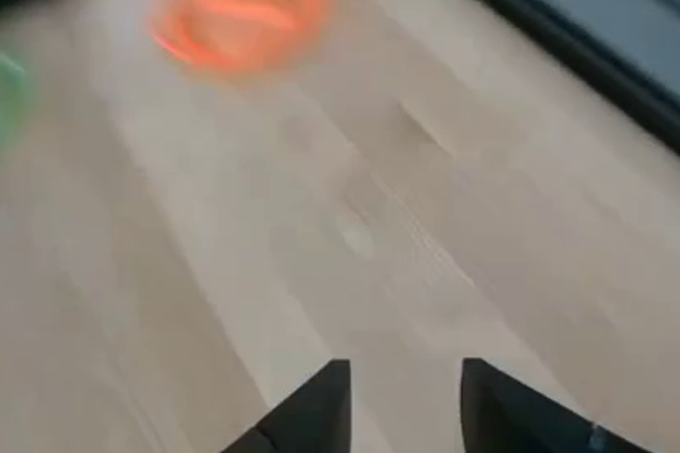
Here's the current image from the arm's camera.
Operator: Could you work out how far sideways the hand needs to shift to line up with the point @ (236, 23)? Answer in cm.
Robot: left by 11.1 cm
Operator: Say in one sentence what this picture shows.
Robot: It is a slightly blurry close view of a light wooden surface, with a gripper's dark fingers at the bottom and a few partly visible colourful or dark objects around the edges.
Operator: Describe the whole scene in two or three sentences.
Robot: A pale wooden surface with diagonal plank lines fills most of the view, and two dark gripper fingers reach in from the bottom edge. A blurry, bright orange rounded object is at the top, and part of something green shows at the left edge. A black-edged object with a grey area cuts across the upper right corner.
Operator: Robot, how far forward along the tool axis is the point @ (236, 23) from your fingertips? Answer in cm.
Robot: 41.2 cm
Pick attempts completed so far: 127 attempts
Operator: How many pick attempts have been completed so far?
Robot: So far, 127 attempts have been completed.
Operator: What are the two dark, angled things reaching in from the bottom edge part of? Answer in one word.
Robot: Gripper
